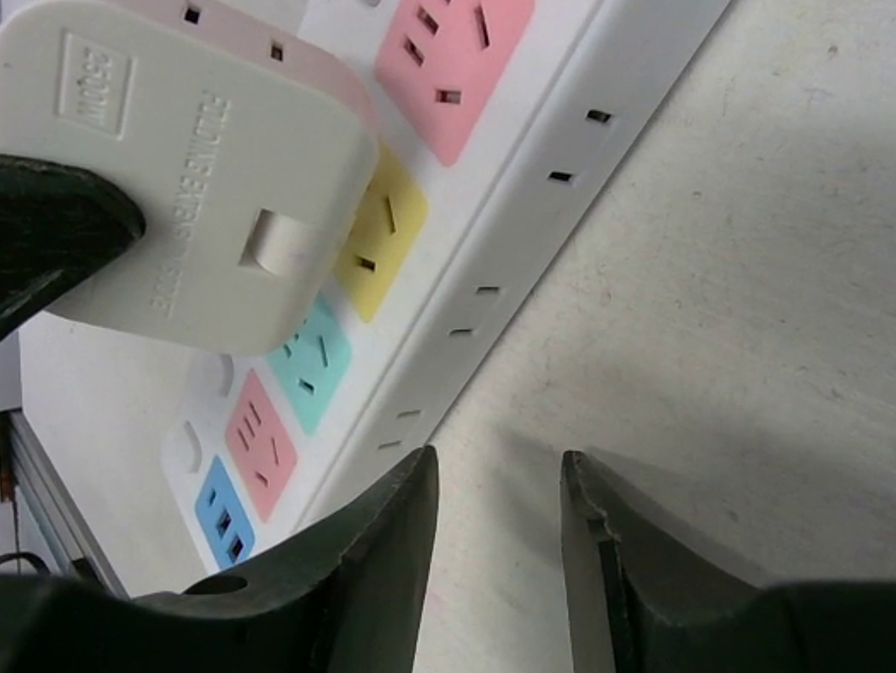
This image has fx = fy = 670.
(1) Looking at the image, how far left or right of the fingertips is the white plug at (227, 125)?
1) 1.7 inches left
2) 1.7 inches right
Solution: 1)
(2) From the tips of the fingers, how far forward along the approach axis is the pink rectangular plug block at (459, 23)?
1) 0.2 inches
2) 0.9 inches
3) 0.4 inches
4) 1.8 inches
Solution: 4)
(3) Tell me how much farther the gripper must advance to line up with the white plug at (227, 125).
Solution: 0.8 inches
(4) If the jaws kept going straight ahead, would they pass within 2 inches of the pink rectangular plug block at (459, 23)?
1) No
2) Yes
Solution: 1)
